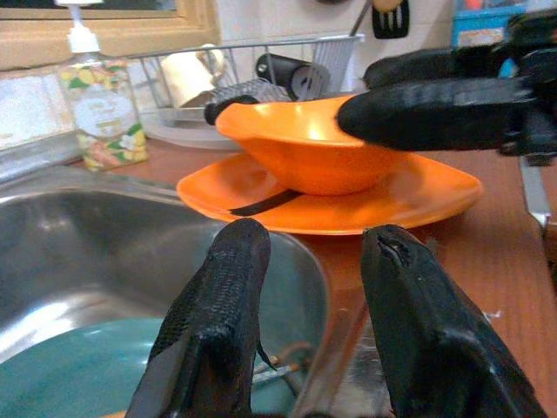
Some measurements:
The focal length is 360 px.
<question>depth of point (97, 375)
Give it in millimetres.</question>
<answer>275 millimetres</answer>
<question>What's the range from the camera to point (419, 302) in millimetres?</question>
<answer>67 millimetres</answer>
<question>how far away is point (486, 285) from the camera in this shot
Give it in millimetres.</question>
<answer>199 millimetres</answer>
<question>Which object has the greater depth, point (127, 279) or point (322, 67)?</question>
<answer>point (322, 67)</answer>
<question>delta depth point (4, 37) vs point (78, 201) in millimetres?</question>
<answer>56 millimetres</answer>
<question>Give an estimate of the distance between point (322, 67) and point (419, 302). Give it in millimetres.</question>
<answer>581 millimetres</answer>
